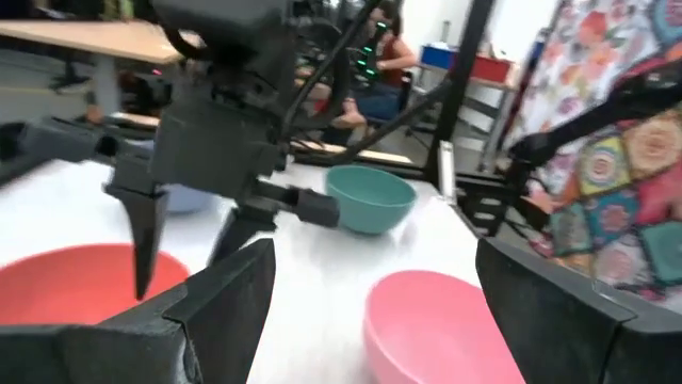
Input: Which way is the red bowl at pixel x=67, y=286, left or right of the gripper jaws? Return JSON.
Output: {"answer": "left"}
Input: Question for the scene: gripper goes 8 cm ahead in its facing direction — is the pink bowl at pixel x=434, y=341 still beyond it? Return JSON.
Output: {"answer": true}
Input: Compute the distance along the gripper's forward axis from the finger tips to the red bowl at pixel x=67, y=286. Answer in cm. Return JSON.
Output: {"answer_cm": 13.7}
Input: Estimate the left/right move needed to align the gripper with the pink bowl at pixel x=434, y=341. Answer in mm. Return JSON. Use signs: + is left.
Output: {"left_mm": -79}
